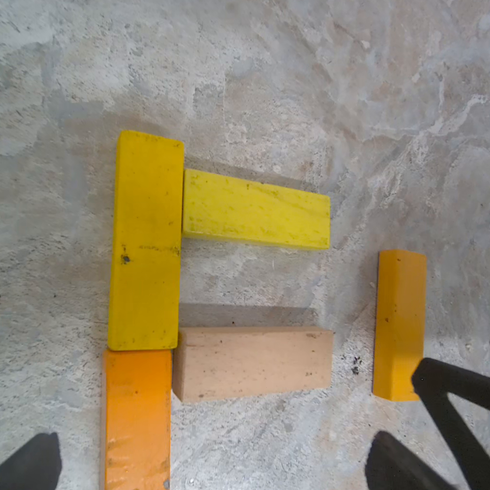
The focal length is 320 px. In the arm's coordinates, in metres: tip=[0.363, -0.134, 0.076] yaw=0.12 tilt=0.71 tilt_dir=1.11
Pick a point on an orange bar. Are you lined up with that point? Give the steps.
Orange bar: at (137, 372)
Going straight down, the gripper lands at: (163, 395)
Error right in the picture: about -0.012 m
Error up in the picture: about 0.010 m
Picture right, in the arm's axes = (cos(yaw), sin(yaw)) = (cos(0.12), sin(0.12)) = (0.993, 0.120)
Picture up, in the arm's axes = (-sin(yaw), cos(yaw)) = (-0.120, 0.993)
Move = error right * picture right + error up * picture up = -0.012 * (0.993, 0.120) + 0.010 * (-0.120, 0.993) = (-0.013, 0.008) m
New position = tip + move = (0.363, -0.134) + (-0.013, 0.008) = (0.350, -0.126) m
Length of the move = sqrt((-0.013)^2 + 0.008^2) = 0.015 m
Lined up (within 0.02 m)? 0.015 < 0.02, so yes
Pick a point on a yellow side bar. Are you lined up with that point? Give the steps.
Yellow side bar: at (401, 268)
Going straight down, the gripper lands at: (163, 395)
Error right in the picture: about 0.150 m
Error up in the picture: about 0.055 m
Picture right, in the arm's axes = (cos(yaw), sin(yaw)) = (cos(0.12), sin(0.12)) = (0.993, 0.120)
Picture up, in the arm's axes = (-sin(yaw), cos(yaw)) = (-0.120, 0.993)
Move = error right * picture right + error up * picture up = 0.150 * (0.993, 0.120) + 0.055 * (-0.120, 0.993) = (0.142, 0.073) m
New position = tip + move = (0.363, -0.134) + (0.142, 0.073) = (0.505, -0.061) m
Length of the move = sqrt(0.142^2 + 0.073^2) = 0.160 m
Lined up (within 0.02 m)? 0.160 >= 0.02, so no
